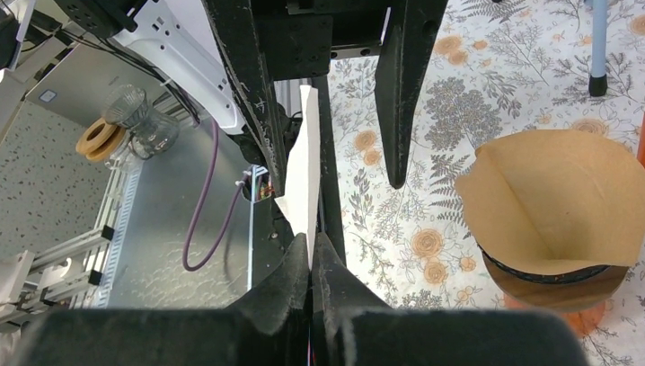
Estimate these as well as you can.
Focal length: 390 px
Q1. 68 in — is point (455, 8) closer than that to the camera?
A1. Yes.

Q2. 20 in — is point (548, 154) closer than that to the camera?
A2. Yes.

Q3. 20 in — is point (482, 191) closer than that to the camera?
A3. Yes.

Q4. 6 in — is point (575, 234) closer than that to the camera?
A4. No.

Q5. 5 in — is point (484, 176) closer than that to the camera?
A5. No.

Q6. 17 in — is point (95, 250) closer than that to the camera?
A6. No.

